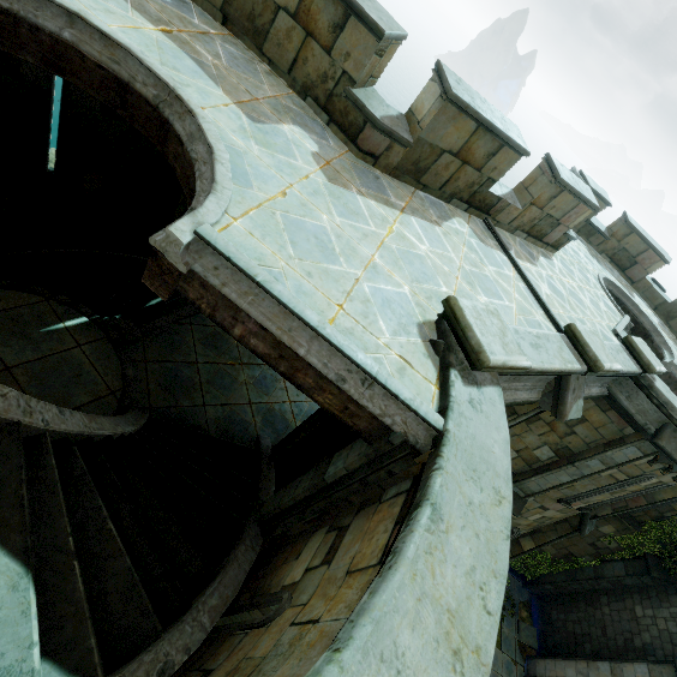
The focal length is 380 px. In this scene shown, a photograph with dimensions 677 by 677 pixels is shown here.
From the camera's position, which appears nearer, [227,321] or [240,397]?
[227,321]

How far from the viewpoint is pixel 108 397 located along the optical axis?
6289 mm

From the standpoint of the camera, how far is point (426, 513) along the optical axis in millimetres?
2640

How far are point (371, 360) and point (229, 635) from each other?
3.08m

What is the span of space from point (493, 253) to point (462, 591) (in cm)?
636

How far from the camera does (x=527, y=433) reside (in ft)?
35.2

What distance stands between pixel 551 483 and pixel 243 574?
962cm

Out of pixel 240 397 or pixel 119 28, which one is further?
pixel 240 397

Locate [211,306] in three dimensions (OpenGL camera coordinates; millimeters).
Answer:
(-1093, 271, -3313)

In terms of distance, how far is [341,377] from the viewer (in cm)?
324

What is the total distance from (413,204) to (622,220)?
13242mm

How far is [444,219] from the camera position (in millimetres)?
6925

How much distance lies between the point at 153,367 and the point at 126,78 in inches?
179

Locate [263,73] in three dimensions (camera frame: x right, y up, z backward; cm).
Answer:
(-113, 397, -588)

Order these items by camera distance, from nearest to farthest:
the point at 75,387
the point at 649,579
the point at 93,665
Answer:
the point at 93,665 < the point at 75,387 < the point at 649,579

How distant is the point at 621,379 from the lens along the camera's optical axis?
8.83 meters

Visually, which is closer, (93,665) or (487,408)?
(93,665)

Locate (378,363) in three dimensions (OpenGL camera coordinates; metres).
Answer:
(0.37, -0.23, -3.50)

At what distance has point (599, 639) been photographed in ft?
47.1

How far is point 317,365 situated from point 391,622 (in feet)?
5.95

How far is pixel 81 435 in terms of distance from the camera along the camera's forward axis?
377 cm

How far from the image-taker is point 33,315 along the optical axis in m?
6.36

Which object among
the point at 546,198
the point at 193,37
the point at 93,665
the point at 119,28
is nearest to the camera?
the point at 93,665
